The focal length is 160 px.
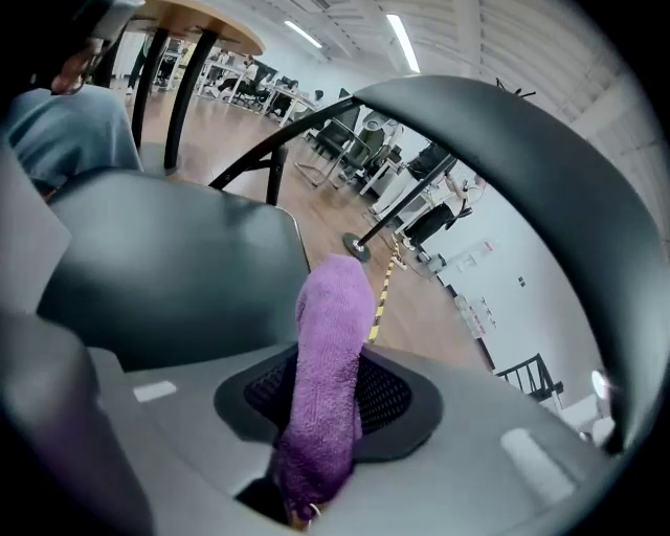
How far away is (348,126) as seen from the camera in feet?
4.590

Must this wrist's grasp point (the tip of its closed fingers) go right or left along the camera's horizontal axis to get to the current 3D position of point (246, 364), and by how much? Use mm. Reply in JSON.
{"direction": "left", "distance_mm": 34}

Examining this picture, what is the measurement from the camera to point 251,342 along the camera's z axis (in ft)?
0.398

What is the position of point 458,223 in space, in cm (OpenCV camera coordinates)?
(223.6, -72.7, 233.6)

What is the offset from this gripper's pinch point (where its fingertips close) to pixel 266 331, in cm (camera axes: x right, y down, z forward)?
(-5.5, 1.0, 2.9)

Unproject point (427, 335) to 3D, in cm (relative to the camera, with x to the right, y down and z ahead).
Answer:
(82.0, 61.6, 117.5)

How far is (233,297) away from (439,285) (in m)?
2.995

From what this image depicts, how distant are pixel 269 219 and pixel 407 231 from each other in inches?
105.63

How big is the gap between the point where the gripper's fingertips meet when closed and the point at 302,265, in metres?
0.128

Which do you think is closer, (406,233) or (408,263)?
(408,263)

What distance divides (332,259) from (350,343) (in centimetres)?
5.7

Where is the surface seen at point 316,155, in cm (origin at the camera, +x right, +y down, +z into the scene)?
(-29.6, -204.1, 261.2)

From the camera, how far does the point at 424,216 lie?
2301 millimetres

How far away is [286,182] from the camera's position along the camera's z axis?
1.264 m

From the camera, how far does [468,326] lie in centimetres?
235.8

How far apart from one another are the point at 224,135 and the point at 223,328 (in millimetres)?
2066

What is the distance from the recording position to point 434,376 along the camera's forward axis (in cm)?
5.0

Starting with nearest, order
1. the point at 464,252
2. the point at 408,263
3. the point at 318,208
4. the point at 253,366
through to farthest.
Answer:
the point at 253,366
the point at 318,208
the point at 408,263
the point at 464,252

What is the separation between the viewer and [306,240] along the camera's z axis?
957mm

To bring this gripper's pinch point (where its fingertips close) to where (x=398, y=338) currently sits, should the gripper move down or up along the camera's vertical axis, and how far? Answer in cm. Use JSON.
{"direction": "down", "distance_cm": 42.6}

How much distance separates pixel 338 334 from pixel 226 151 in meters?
1.672

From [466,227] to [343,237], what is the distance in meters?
2.559

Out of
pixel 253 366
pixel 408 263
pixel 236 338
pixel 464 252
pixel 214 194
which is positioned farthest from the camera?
pixel 464 252

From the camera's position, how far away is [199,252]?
5.23 inches

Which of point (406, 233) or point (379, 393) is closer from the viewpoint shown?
point (379, 393)

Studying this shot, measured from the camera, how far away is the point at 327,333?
3.22 inches
